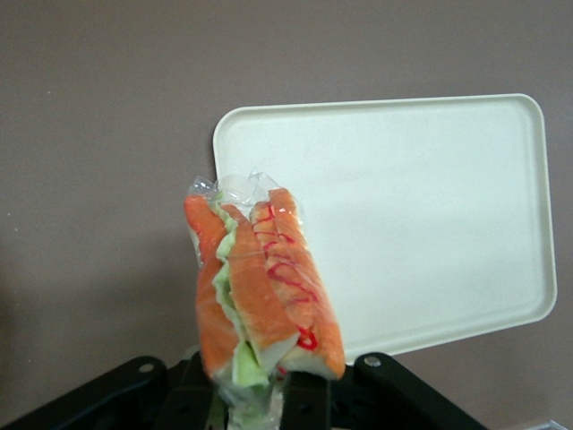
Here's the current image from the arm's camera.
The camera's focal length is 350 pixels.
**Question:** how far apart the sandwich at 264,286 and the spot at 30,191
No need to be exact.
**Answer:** 284 mm

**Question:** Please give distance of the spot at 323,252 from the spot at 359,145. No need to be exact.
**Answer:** 117 mm

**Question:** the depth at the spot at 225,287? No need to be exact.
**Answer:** 120 mm

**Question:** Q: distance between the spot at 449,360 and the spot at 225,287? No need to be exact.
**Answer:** 367 mm

